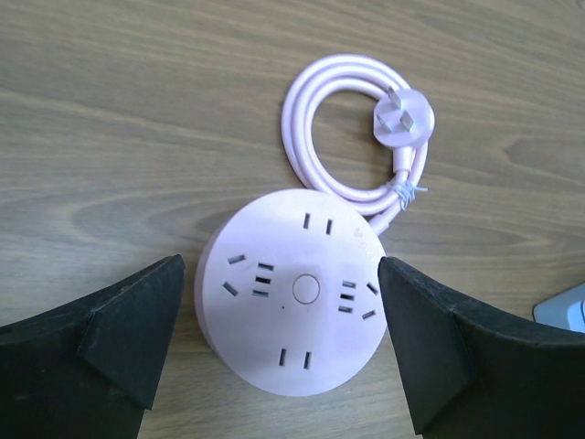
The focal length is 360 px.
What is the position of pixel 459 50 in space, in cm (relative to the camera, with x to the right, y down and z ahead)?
(13.0, -13.7, 28.0)

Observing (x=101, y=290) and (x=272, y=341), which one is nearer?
(x=101, y=290)

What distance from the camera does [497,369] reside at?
0.065 m

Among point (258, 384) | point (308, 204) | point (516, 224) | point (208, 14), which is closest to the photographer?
point (258, 384)

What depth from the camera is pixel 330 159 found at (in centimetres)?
22.2

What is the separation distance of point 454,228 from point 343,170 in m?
0.095

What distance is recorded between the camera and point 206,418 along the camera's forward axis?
175 mm

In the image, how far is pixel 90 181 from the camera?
171 millimetres

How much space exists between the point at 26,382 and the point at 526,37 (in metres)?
0.407

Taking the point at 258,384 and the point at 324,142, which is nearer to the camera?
the point at 258,384

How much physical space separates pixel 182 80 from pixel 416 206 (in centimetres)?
16.6

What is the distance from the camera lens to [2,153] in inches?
6.26

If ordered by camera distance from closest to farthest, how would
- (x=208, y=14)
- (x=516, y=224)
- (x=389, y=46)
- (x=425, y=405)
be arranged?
(x=425, y=405)
(x=208, y=14)
(x=389, y=46)
(x=516, y=224)

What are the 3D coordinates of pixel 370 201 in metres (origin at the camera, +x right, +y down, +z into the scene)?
(0.046, -0.014, 0.219)

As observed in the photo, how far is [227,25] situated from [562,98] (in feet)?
1.005

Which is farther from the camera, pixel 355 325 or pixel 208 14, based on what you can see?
pixel 208 14

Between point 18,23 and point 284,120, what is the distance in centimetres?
13.6

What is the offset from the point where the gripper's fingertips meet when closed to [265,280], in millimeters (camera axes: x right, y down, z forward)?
(-8, 10, 18)

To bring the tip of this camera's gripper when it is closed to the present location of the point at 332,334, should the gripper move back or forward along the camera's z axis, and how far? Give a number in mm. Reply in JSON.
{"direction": "forward", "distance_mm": 26}

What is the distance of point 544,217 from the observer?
0.955ft

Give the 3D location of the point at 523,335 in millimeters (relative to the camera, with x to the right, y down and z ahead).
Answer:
(44, 21, 69)

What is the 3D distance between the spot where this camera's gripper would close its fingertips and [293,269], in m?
0.025

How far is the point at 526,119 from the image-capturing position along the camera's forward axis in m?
0.300

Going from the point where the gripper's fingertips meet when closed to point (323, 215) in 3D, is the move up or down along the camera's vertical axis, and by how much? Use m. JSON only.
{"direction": "up", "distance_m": 0.021}

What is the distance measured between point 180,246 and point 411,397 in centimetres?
12.6

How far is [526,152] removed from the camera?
29.3cm

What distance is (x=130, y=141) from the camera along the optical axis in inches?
7.09
